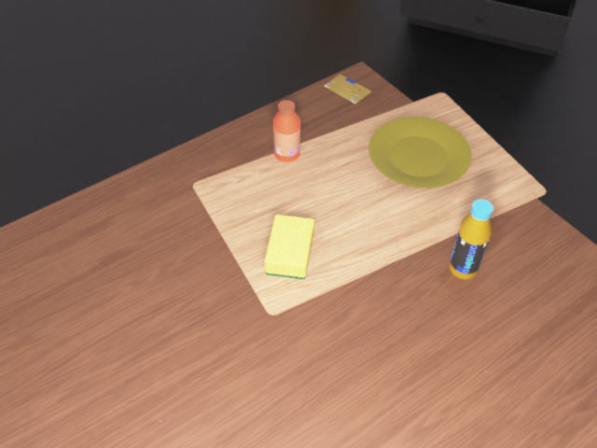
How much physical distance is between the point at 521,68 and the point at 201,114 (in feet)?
4.342

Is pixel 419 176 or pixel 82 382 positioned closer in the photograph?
pixel 82 382

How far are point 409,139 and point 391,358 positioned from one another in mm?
476

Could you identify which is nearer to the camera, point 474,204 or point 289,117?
point 474,204

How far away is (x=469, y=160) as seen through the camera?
49.40 inches

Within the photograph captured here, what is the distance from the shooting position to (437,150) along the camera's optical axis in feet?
4.235

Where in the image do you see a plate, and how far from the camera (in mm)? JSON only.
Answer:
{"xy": [420, 152], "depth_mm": 1287}

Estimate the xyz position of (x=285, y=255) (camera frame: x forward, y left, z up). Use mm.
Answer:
(1088, 20, -50)

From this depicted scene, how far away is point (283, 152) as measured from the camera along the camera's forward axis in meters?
1.258

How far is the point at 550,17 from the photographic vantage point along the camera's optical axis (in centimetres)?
253.0

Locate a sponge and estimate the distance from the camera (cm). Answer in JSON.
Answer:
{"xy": [289, 247], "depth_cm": 109.8}

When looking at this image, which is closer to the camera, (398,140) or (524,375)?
(524,375)

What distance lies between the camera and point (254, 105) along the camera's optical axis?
2646mm

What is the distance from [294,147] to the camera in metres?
1.251

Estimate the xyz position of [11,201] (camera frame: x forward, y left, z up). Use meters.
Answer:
(2.322, 0.979, 0.078)

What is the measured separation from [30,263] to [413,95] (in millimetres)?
1894

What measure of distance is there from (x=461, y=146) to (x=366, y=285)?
0.367m

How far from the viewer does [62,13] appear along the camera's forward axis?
3050 mm

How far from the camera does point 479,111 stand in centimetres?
262.9
